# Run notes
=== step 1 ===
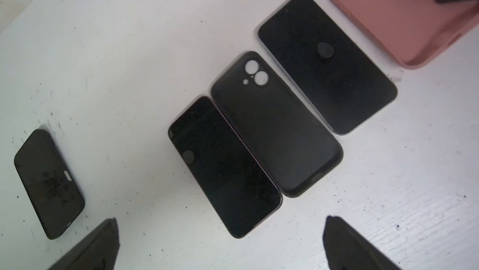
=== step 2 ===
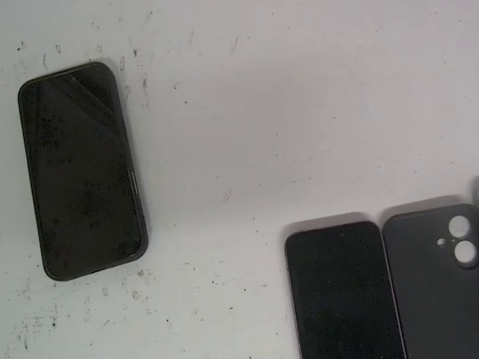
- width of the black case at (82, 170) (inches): 3.0
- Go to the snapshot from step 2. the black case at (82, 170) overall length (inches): 5.9
